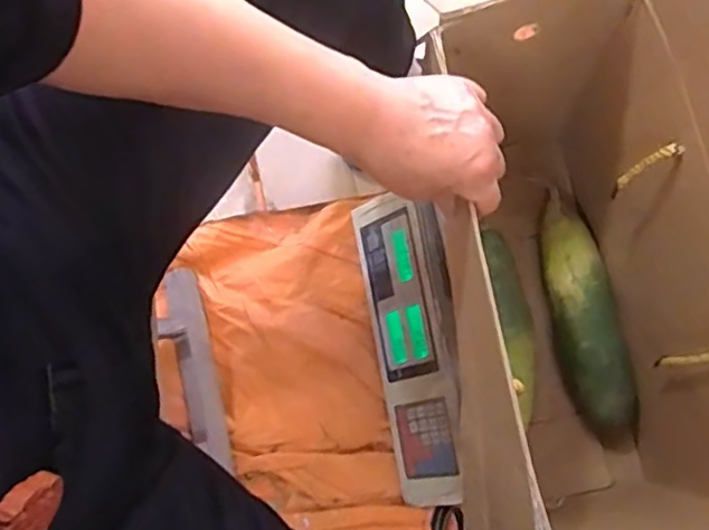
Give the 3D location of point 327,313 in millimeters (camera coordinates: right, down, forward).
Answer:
(-31, 56, 781)

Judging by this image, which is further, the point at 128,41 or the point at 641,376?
the point at 641,376

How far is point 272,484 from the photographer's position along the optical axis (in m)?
0.755

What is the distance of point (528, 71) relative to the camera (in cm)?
55.4

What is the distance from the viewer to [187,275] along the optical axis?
801 millimetres

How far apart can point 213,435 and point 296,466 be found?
3.84 inches

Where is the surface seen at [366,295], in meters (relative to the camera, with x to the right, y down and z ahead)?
(0.014, 0.035, 0.782)

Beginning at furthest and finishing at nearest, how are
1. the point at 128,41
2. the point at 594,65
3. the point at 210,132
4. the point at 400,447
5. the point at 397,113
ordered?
the point at 400,447, the point at 594,65, the point at 210,132, the point at 397,113, the point at 128,41

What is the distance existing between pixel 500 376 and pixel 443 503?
315 millimetres

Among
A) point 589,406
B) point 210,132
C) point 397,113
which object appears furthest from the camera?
point 589,406

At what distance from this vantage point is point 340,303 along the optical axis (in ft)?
2.580

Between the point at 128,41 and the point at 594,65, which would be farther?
the point at 594,65

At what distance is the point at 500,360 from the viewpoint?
42.8 centimetres

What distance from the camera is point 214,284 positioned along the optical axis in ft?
2.631

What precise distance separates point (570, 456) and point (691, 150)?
320 millimetres

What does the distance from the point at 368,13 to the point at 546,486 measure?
44.2 centimetres

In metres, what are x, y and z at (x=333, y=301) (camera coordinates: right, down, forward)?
(-0.024, 0.042, 0.789)

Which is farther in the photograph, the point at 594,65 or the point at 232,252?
the point at 232,252

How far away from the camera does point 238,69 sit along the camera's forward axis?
0.345m

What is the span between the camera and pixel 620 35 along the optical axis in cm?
49.5

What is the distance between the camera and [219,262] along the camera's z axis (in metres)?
0.803

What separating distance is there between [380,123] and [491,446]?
0.221 metres

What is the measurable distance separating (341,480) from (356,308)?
190mm
